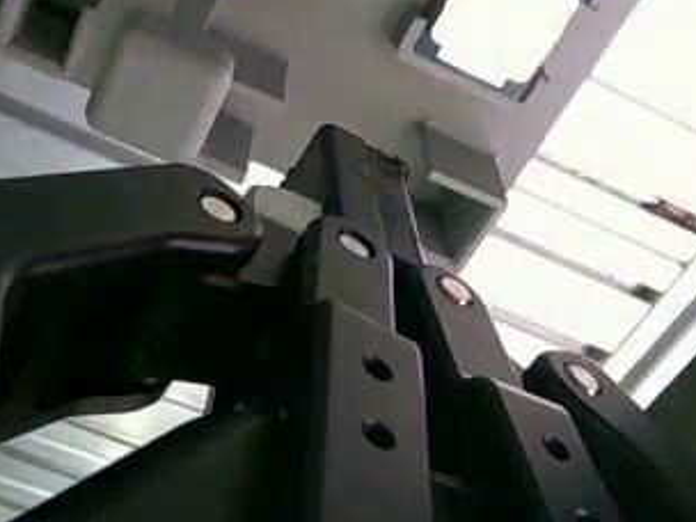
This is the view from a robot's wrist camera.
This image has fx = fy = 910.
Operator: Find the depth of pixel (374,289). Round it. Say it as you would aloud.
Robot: Twelve centimetres
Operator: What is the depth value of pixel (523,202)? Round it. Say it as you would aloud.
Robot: Forty centimetres
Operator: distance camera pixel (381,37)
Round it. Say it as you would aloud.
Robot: Thirty-five centimetres
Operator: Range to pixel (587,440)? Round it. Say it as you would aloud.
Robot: Eleven centimetres
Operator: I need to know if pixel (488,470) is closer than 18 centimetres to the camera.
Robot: Yes
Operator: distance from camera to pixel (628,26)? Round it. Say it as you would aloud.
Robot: Thirty-five centimetres
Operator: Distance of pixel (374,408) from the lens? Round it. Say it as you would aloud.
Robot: Nine centimetres
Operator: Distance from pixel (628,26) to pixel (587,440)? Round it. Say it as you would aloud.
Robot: Twenty-eight centimetres
